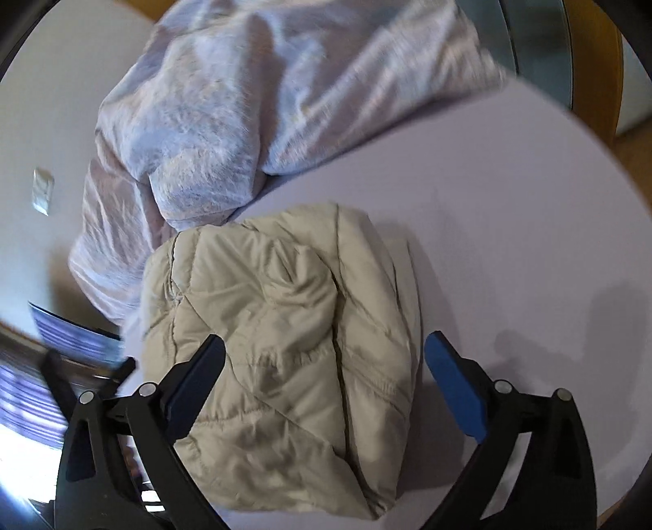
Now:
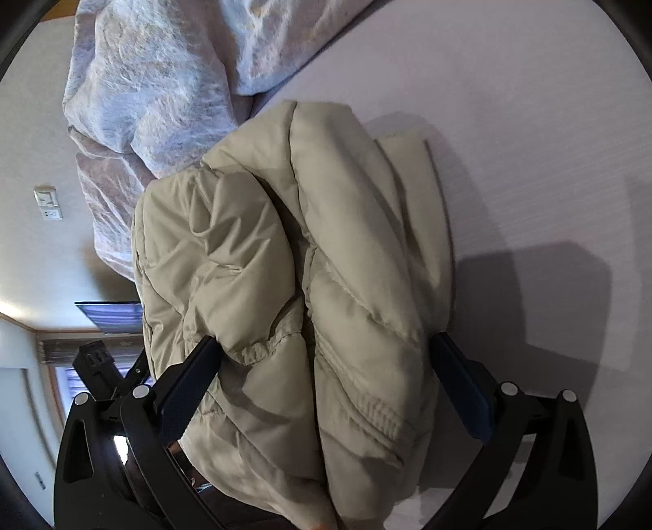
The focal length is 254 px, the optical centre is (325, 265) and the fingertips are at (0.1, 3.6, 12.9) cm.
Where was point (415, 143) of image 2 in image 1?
[401, 246]
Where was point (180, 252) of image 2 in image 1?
[237, 290]
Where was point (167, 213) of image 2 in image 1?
[232, 259]
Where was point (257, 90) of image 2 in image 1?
[278, 172]
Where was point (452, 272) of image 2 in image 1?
[419, 330]
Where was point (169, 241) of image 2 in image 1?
[228, 280]
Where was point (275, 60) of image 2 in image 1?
[303, 154]
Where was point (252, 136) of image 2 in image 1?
[309, 222]
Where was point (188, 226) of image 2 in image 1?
[252, 274]
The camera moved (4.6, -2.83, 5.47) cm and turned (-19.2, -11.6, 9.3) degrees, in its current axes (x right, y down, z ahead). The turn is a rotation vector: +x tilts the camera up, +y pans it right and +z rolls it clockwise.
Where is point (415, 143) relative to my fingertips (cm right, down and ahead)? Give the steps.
Same point in image 1: (401, 246)
Lens distortion: too large to triangulate
Estimated depth ~ 11.0 cm
Right of the camera ~ 4.4 cm
Down from the camera ~ -6.1 cm
Offset = (right, down, depth) - fingertips = (4.4, -6.1, 11.0) - (0.1, 3.6, 12.9) = (4.3, -9.7, -1.9) cm
Between the fingers? no
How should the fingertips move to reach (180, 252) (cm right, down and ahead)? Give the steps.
Same point in image 1: (237, 290)
Lens distortion: too large to triangulate
Estimated depth ~ 11.6 cm
Right of the camera ~ -7.5 cm
Down from the camera ~ -0.7 cm
Offset = (right, down, depth) - fingertips = (-7.5, -0.7, 11.6) - (0.1, 3.6, 12.9) = (-7.6, -4.3, -1.3) cm
Between the fingers? no
